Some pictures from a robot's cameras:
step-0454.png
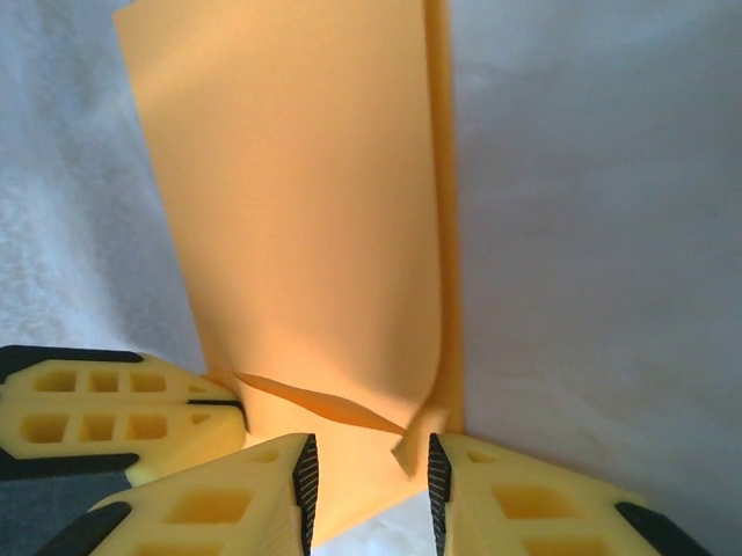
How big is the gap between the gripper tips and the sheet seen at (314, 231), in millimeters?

approximately 49 millimetres

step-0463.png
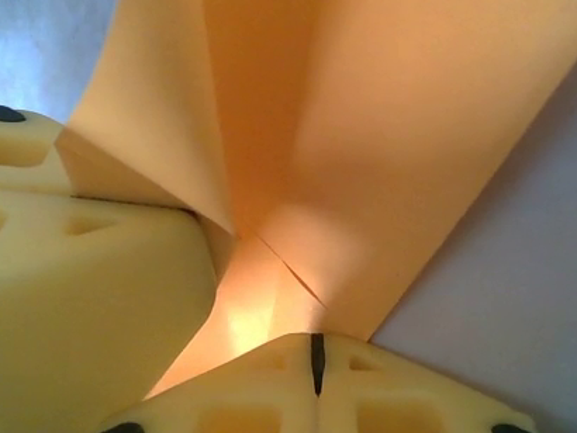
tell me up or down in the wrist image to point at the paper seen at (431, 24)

up

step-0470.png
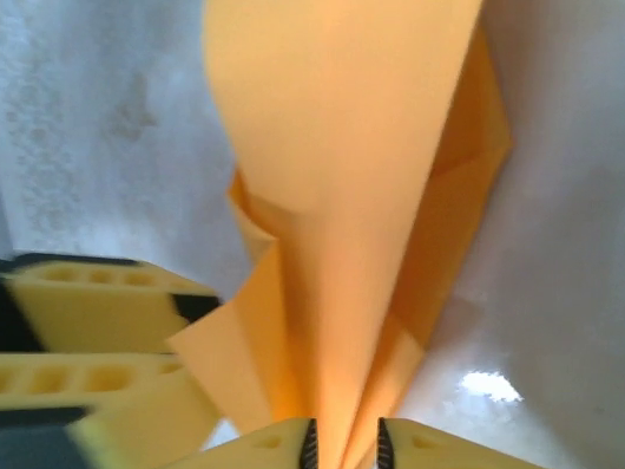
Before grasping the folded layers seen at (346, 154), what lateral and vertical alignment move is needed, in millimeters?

left: 0 millimetres, then up: 48 millimetres

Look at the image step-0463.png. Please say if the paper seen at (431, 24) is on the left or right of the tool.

right

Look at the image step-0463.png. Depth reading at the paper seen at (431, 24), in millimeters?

approximately 65 millimetres

